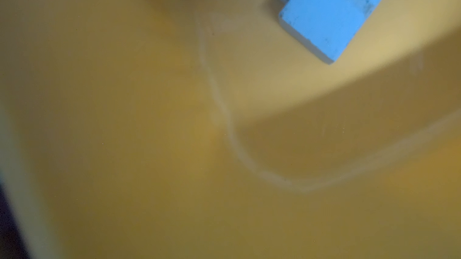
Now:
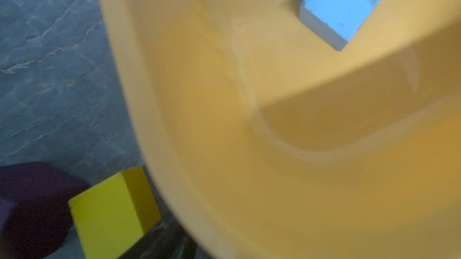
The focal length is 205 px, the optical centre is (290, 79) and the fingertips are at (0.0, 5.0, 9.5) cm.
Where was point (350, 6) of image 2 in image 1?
[338, 16]
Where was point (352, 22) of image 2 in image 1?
[340, 37]
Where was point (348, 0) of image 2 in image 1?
[336, 8]
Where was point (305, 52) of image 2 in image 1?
[289, 66]
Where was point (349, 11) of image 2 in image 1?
[337, 22]
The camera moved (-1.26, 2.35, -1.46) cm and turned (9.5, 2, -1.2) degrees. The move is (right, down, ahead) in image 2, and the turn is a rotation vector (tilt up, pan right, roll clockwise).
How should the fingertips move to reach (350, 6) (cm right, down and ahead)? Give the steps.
Same point in image 1: (338, 16)
Lens distortion: small
Without the rotation = (338, 16) rotated by (-9.5, -2, 1.2) degrees = (330, 53)
Parallax in y = 53 − 6 = 47 px
Pixels from centre = 53 − 79 = -26 px
Depth = (focal length × move down − pixels from centre × move ahead) / parallax = (205 × 2.35 − (-26) × (-1.46)) / 47 = (481.75 − 37.96) / 47 = 443.79 / 47 = 9.4 cm
Right of the camera ≈ 2.8 cm
Down from the camera ≈ -3.2 cm
Offset = (right, down, depth) − fingertips = (2.8, -3.2, 9.4) − (0.0, 5.0, 9.5) = (2.8, -8.2, -0.1) cm
Is that point where the fingertips would close? no
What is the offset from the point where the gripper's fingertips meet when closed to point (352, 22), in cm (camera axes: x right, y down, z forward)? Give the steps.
Same point in image 1: (340, 37)
Lens distortion: small
Without the rotation = (340, 37) rotated by (-9.5, -2, 1.2) degrees = (332, 73)
Parallax in y = 73 − 22 = 51 px
Pixels from centre = 73 − 79 = -6 px
Depth = (focal length × move down − pixels from centre × move ahead) / parallax = (205 × 2.35 − (-6) × (-1.46)) / 51 = (481.75 − 8.76) / 51 = 472.99 / 51 = 9.3 cm
Right of the camera ≈ 2.8 cm
Down from the camera ≈ -2.4 cm
Offset = (right, down, depth) − fingertips = (2.8, -2.4, 9.3) − (0.0, 5.0, 9.5) = (2.8, -7.4, -0.2) cm
Is that point where the fingertips would close? no
